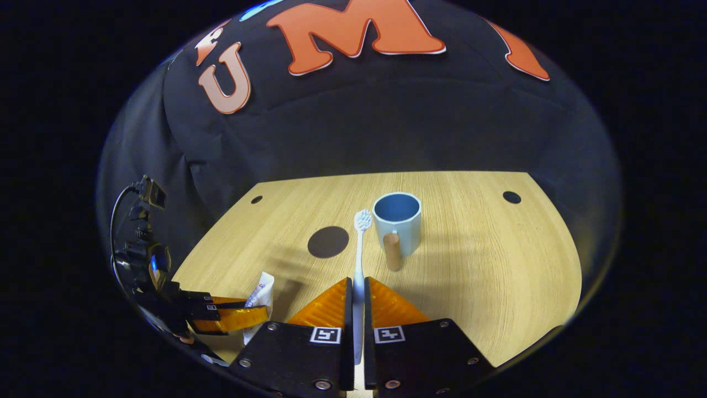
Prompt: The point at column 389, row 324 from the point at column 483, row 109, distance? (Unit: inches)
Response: about 19.5 inches

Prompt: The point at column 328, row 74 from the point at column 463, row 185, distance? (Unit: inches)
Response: about 19.9 inches

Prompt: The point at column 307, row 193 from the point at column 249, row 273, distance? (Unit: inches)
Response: about 14.3 inches

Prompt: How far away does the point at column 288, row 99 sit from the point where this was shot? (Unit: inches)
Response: about 16.5 inches

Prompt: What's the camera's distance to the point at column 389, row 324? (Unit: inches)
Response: about 2.7 inches

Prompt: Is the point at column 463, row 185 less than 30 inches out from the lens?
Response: yes

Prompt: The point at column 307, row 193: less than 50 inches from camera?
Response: yes

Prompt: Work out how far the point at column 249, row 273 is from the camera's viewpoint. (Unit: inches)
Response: about 15.0 inches

